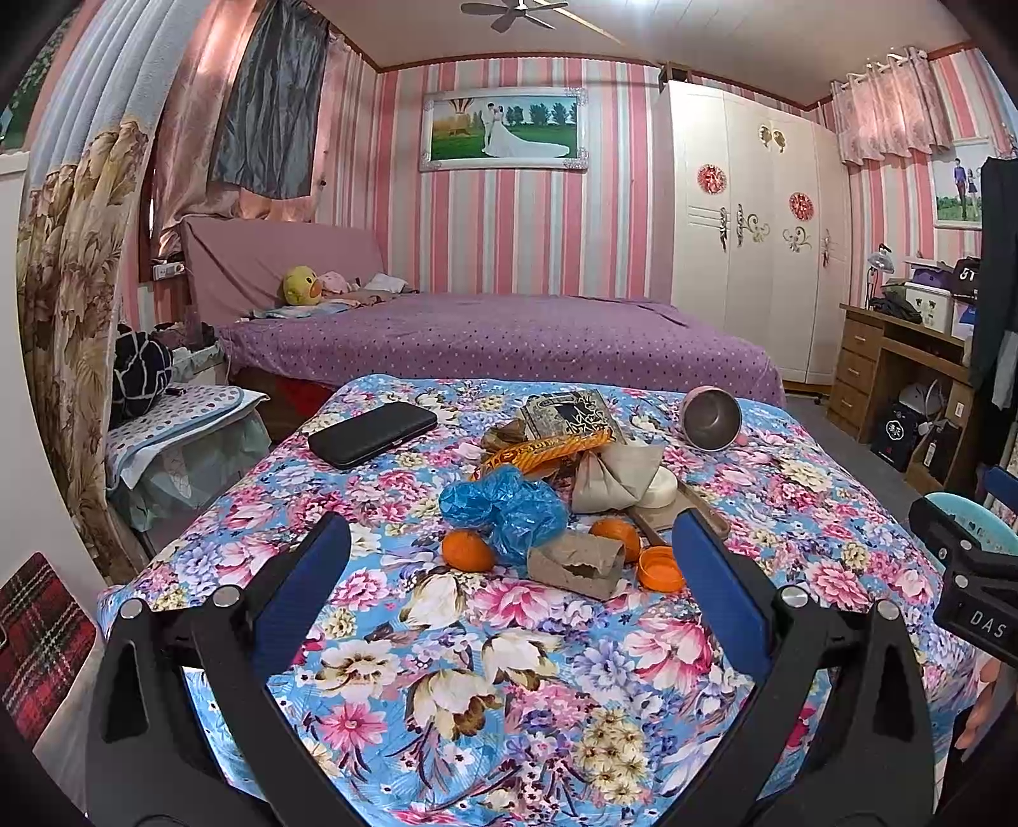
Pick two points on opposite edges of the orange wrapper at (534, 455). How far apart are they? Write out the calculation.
Physical span ≈ 13.2 cm
Opposite edges: (476, 470), (612, 436)
Span in pixels = √((612 - 476)² + (470 - 436)²) = 140 px
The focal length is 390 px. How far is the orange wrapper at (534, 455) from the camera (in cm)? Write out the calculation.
Distance = focal length × physical span / span in pixels = 390 × 13.2 / 140 = 36.8 cm
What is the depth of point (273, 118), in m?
1.315
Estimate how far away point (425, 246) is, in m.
2.957
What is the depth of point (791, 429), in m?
0.472
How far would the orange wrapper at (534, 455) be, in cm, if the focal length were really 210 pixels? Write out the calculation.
Distance = focal length × physical span / span in pixels = 210 × 13.2 / 140 = 19.8 cm
